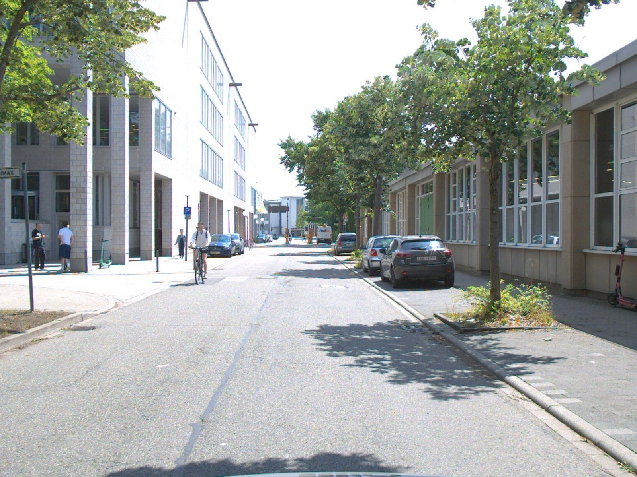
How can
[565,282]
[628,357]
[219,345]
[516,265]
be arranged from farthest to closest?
[516,265]
[565,282]
[219,345]
[628,357]

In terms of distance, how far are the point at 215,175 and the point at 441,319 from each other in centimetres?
5273

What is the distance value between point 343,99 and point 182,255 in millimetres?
14230

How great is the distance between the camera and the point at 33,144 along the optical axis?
38.3 meters

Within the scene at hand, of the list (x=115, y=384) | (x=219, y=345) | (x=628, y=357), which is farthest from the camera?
(x=219, y=345)

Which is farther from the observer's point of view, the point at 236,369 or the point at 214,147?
the point at 214,147

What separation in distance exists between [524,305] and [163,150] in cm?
3243

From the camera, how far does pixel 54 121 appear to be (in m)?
13.1

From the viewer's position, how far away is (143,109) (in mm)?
35358

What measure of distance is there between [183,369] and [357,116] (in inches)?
884

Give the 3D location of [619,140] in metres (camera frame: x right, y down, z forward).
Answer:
(6.48, -2.01, 13.86)

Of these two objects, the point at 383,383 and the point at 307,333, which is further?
the point at 307,333

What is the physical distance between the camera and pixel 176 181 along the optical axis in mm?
42181

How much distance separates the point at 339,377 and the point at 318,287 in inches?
468

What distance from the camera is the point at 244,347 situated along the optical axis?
345 inches

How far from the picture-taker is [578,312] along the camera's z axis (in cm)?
1203

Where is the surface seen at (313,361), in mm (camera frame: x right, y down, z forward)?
(-64, 1428, 7794)

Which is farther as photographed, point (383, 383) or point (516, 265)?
point (516, 265)

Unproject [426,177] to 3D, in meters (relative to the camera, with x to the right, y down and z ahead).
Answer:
(5.53, -2.98, 32.82)

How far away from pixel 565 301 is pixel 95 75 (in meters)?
10.6

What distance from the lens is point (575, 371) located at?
7.17m

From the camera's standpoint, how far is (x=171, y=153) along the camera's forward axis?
40858 millimetres

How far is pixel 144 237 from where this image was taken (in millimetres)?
35415
